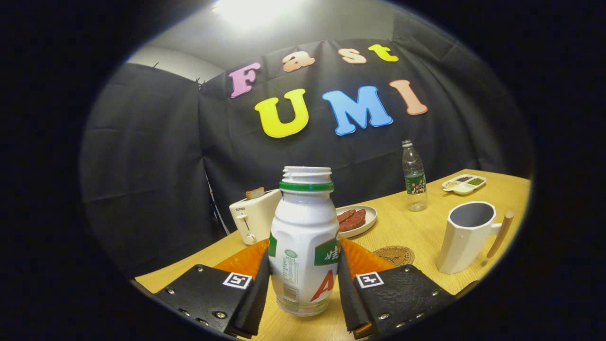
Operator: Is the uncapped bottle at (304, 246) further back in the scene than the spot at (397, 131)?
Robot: no
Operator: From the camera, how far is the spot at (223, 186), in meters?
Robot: around 0.866 meters
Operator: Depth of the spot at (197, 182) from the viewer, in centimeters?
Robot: around 79.7 centimeters
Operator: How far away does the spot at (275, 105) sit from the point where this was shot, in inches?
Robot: around 32.8 inches
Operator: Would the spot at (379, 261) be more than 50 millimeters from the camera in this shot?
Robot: yes
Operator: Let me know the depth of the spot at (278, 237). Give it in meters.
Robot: around 0.097 meters
